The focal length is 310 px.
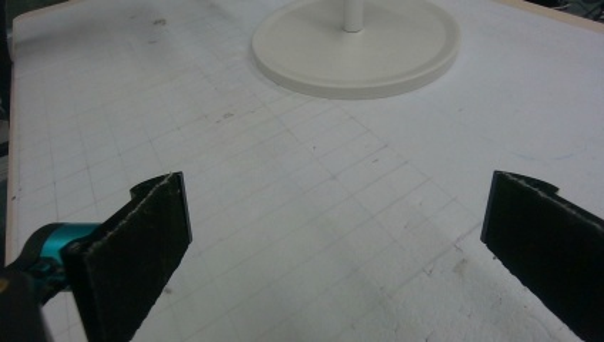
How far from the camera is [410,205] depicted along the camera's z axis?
186 millimetres

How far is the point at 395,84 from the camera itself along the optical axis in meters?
0.252

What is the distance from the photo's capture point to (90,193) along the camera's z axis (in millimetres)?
215

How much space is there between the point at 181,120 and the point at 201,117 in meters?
0.017

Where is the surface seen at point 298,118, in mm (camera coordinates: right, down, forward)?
(-3, -41, 248)

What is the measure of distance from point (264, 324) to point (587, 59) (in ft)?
1.118

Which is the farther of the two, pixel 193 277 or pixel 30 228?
pixel 30 228

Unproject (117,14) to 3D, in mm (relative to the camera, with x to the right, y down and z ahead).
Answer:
(-260, -220, 433)

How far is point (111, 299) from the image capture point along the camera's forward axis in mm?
60

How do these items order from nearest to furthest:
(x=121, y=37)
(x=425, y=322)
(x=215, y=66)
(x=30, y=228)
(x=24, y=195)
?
(x=425, y=322)
(x=30, y=228)
(x=24, y=195)
(x=215, y=66)
(x=121, y=37)

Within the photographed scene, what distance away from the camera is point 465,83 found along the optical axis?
0.857 ft

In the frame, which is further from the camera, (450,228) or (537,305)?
(450,228)

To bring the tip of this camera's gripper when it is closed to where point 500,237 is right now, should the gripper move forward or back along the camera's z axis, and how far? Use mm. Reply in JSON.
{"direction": "back", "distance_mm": 31}

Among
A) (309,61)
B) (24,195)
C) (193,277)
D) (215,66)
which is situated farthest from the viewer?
(215,66)

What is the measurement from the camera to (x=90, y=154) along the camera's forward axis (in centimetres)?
24.1

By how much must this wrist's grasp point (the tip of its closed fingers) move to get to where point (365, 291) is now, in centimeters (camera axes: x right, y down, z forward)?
(2.3, 5.4, 4.2)

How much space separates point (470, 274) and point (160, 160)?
0.214 metres

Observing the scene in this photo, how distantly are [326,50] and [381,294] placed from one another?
0.226 metres

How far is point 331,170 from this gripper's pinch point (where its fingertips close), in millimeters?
98

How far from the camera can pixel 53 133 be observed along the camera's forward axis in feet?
0.865

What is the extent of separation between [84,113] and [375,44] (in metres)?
0.277

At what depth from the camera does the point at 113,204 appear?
8.10 inches

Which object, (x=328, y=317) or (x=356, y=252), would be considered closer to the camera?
(x=328, y=317)

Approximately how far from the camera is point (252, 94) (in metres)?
0.276

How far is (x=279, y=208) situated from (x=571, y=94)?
0.802ft

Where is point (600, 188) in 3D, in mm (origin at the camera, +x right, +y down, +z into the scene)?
(177, 11, 182)

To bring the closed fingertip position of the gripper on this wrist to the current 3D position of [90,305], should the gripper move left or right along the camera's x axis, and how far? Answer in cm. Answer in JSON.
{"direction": "left", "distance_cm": 4.8}
